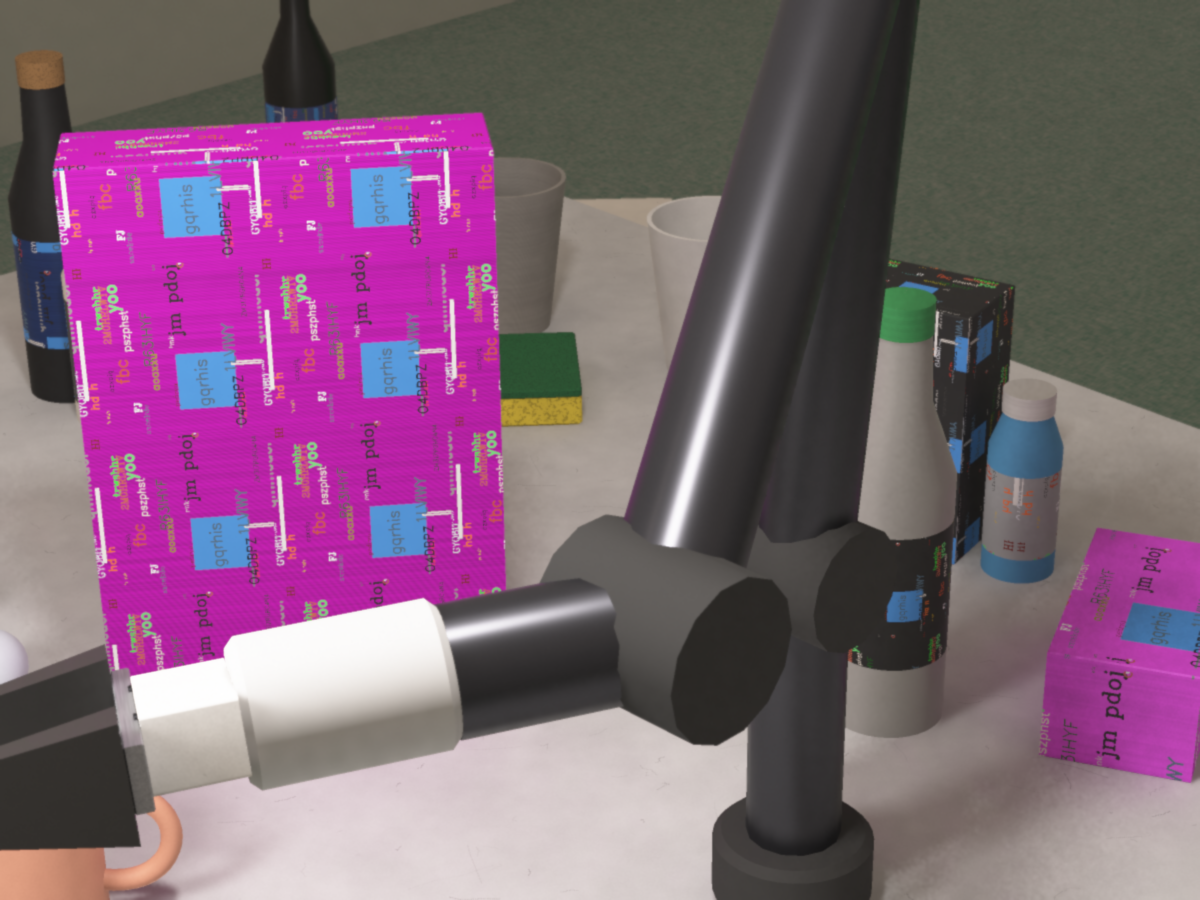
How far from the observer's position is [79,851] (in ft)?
3.52

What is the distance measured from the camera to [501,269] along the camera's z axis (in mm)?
1689

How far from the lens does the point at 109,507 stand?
118.8 cm

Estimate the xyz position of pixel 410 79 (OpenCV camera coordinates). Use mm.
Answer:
(-406, -794, 5187)

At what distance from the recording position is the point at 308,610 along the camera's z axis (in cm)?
122.7

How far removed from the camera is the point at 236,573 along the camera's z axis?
1.21 meters

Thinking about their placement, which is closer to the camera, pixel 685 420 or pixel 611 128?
pixel 685 420

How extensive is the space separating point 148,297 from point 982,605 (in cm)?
50.9

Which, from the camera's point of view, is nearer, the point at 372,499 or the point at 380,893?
the point at 380,893

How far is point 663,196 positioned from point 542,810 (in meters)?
3.38

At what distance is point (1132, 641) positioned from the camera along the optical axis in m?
1.21

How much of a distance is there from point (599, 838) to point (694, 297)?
415 millimetres

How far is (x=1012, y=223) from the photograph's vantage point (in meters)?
4.36

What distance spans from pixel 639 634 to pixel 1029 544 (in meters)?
0.68

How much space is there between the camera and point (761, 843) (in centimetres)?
109.5

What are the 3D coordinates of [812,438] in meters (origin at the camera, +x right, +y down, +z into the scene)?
(0.088, -0.005, 1.007)

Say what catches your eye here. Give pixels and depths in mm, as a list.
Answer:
- sponge (539, 379): 1590 mm

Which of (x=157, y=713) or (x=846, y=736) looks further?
(x=846, y=736)
